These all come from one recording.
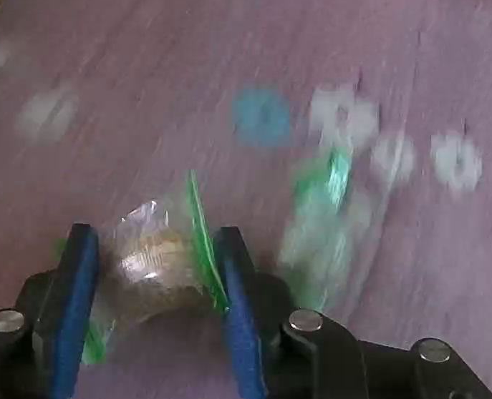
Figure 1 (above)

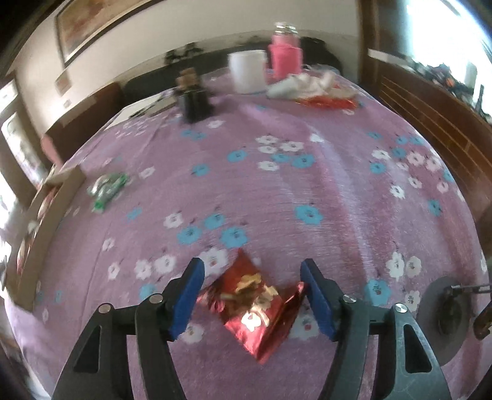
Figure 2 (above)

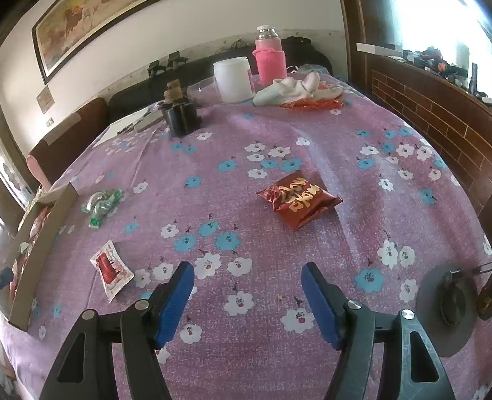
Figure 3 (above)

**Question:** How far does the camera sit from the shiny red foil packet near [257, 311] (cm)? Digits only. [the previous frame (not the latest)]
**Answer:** 9.5

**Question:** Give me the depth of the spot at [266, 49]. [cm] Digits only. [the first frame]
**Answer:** 15.6

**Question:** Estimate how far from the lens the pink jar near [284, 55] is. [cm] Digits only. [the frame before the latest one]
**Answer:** 35.5

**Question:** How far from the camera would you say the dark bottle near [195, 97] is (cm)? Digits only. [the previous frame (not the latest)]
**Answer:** 27.3

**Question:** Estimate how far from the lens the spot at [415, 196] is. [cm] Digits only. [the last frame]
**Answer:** 15.5

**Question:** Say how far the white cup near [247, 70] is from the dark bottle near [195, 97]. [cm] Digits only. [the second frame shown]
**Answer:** 15.3

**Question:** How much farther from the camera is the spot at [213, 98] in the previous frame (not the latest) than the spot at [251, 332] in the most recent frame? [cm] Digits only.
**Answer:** 24.4

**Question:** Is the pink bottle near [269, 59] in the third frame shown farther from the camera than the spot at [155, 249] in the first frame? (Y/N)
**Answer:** Y

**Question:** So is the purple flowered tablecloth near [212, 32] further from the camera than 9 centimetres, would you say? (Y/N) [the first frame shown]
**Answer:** Y

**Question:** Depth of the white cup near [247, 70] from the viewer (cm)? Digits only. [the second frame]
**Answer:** 33.1

